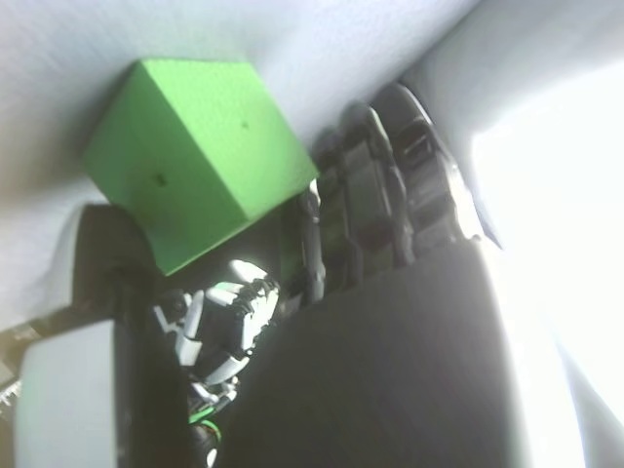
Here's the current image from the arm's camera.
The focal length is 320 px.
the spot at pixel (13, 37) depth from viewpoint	8.4 centimeters
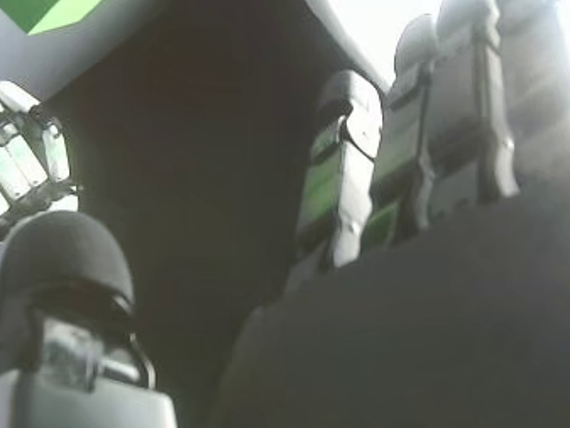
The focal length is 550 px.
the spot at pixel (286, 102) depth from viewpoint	89.4 centimeters
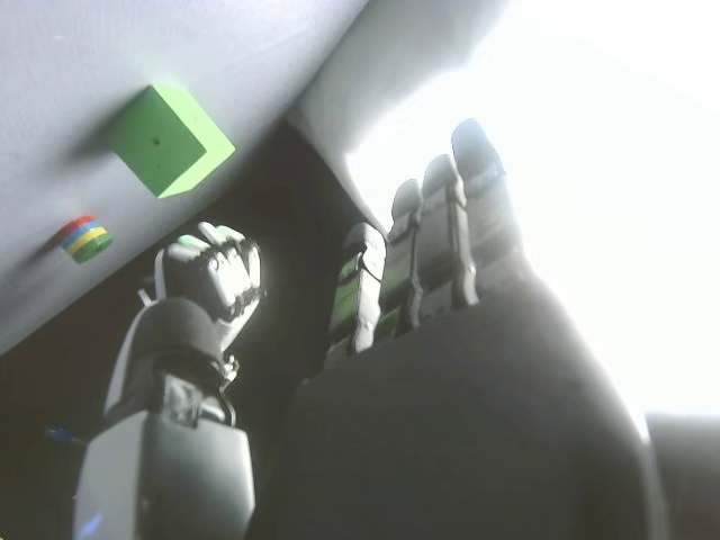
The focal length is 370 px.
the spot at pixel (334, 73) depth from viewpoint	55.9 centimeters
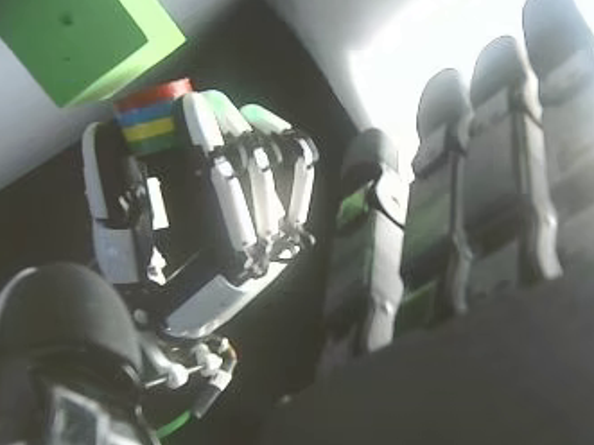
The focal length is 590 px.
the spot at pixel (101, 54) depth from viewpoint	33.2 centimeters
